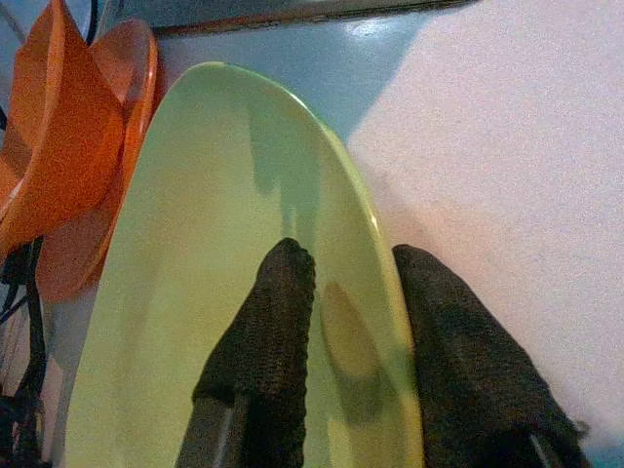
Question: How far away from the viewer does the spot at <521, 73> sit?
Answer: Maybe 10 cm.

Question: How far away from the viewer does the spot at <460, 391> sit?
Answer: Maybe 6 cm.

Question: How far away from the viewer does the spot at <452, 387> sit?
Answer: Maybe 6 cm.

